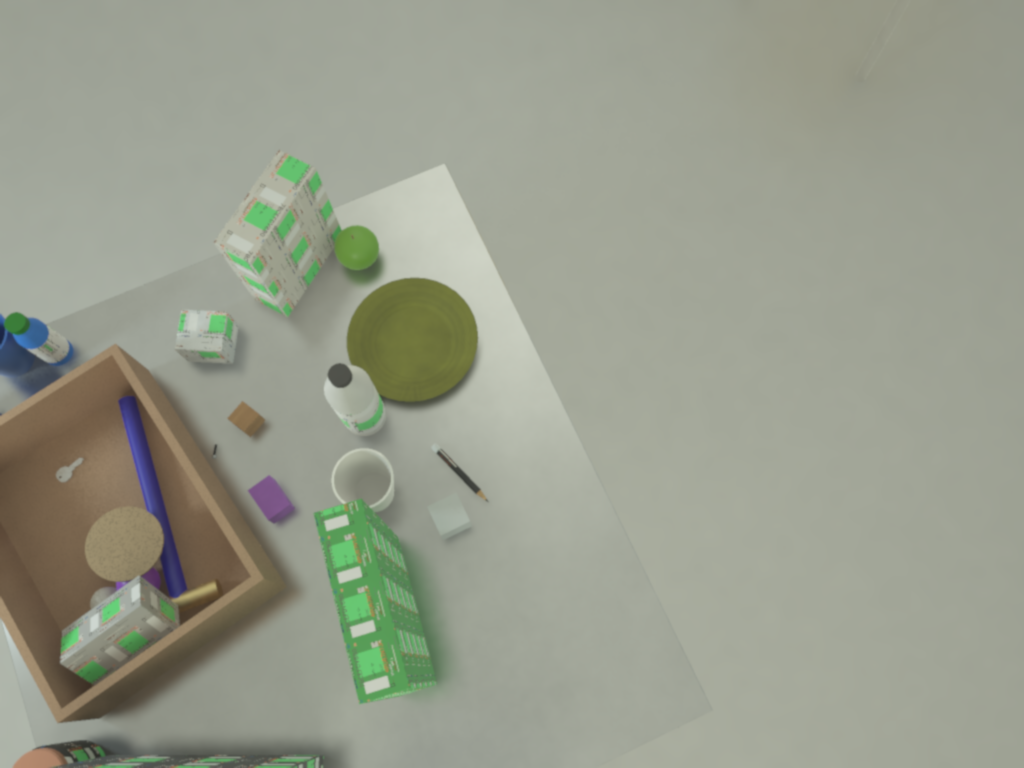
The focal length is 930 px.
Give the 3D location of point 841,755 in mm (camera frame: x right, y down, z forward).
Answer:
(686, 774, 1929)

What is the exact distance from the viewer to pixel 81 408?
1.357 m

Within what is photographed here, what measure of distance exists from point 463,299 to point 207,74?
4.727ft

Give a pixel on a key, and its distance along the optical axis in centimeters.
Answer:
(68, 471), 135.9 centimeters

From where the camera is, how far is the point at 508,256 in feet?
7.472

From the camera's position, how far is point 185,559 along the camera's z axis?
1.322 meters

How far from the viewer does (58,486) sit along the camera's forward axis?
4.449 feet

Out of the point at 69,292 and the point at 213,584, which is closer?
the point at 213,584

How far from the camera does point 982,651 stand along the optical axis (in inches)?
78.19

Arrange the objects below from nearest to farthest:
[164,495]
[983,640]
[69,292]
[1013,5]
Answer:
[164,495], [983,640], [69,292], [1013,5]

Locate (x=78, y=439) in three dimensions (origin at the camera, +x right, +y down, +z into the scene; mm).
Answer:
(-644, 83, 1377)

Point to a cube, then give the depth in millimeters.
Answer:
(246, 419), 1350 millimeters

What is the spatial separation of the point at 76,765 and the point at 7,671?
107.8 centimetres

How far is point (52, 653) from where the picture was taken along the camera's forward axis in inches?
48.30

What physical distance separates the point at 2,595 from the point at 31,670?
109 millimetres

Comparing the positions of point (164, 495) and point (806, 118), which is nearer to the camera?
point (164, 495)

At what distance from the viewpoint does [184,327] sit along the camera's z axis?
53.87 inches

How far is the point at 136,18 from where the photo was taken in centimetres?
250.3

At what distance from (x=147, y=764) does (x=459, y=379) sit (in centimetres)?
64.4
